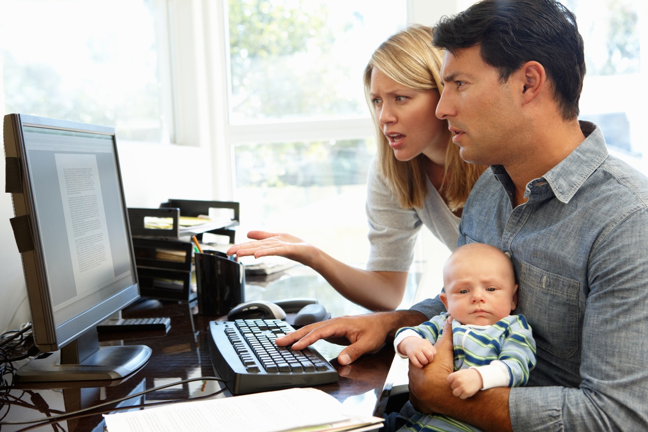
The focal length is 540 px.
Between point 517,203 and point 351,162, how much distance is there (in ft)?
6.05

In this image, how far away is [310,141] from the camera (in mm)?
3078

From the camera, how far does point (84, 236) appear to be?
3.65 feet

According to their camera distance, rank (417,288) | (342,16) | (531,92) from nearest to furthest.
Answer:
(531,92), (417,288), (342,16)

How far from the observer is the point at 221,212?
2676mm

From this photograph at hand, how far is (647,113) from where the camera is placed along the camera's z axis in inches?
109

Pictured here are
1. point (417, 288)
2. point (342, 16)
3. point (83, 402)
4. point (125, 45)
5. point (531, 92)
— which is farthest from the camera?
point (342, 16)

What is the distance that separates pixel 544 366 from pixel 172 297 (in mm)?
1123

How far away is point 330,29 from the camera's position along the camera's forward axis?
3018 millimetres

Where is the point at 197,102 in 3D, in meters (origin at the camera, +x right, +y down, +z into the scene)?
(-0.69, -0.62, 2.95)

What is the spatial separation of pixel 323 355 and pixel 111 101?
162 cm

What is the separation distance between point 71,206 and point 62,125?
0.16 metres

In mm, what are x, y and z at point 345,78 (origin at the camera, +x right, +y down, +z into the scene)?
(120, -769, 3031)

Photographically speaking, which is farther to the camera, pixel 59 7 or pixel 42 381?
pixel 59 7

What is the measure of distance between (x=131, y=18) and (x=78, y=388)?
1.99 meters

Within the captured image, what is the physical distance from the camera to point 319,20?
3.02 metres

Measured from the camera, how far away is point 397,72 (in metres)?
1.62

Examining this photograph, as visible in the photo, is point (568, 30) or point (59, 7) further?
point (59, 7)

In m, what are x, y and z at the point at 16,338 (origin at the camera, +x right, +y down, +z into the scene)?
(-0.73, 0.29, 1.29)

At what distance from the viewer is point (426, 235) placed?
2877mm

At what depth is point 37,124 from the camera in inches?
38.5

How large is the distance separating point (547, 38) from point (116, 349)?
1.13 m
